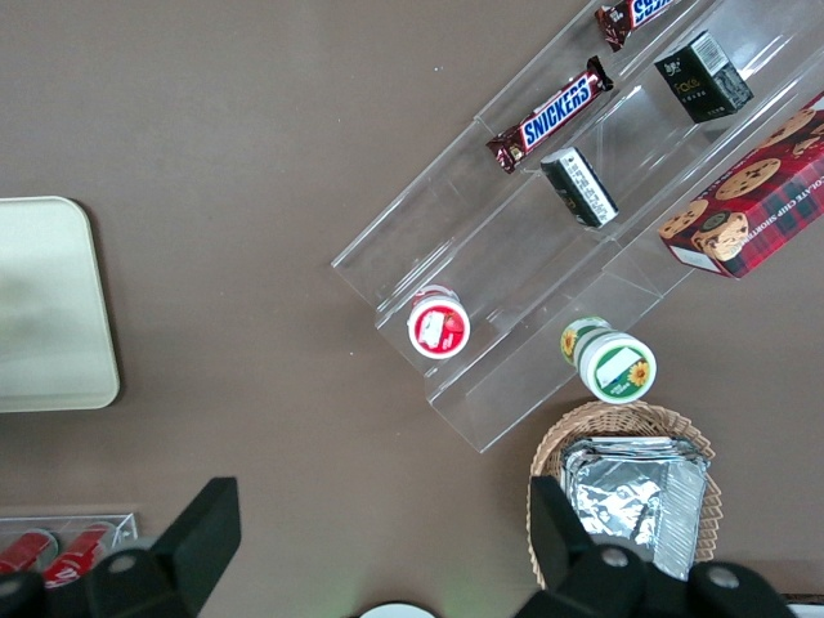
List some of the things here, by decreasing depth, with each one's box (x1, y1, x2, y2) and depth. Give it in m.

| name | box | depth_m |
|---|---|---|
| woven wicker basket | [527, 402, 722, 588] | 0.617 |
| clear plastic tray | [333, 0, 824, 451] | 0.599 |
| silver foil package | [561, 438, 709, 579] | 0.587 |
| chocolate candy bar | [485, 57, 613, 174] | 0.486 |
| white red round container | [408, 285, 470, 359] | 0.407 |
| chocolate candy bar | [541, 148, 618, 228] | 0.403 |
| white green round container | [561, 317, 657, 404] | 0.368 |

